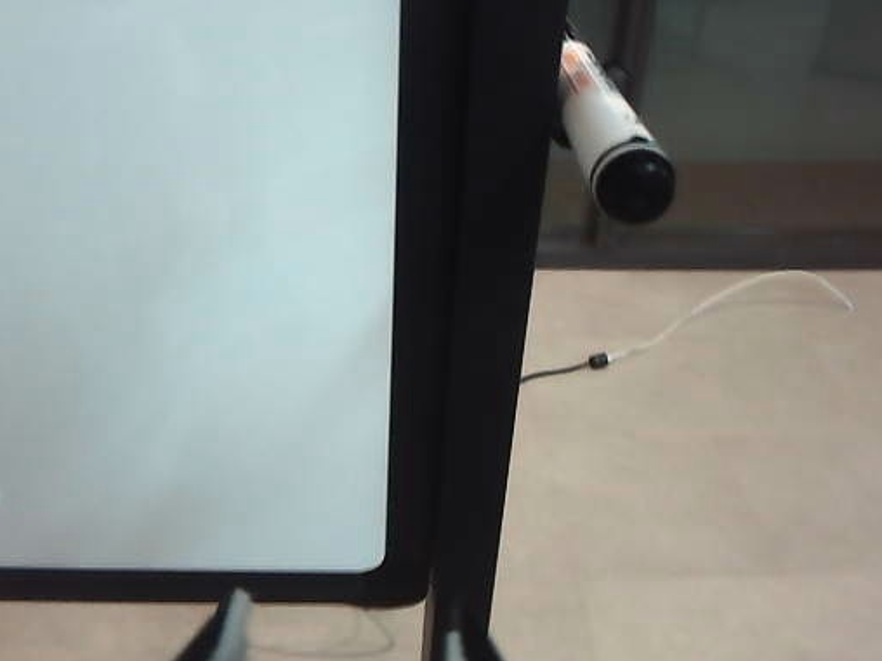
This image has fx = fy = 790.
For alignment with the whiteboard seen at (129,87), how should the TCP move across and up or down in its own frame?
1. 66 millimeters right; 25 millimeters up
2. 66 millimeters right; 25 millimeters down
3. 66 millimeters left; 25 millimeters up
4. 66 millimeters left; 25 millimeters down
3. 66 millimeters left; 25 millimeters up
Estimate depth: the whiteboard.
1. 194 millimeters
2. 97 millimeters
1. 194 millimeters
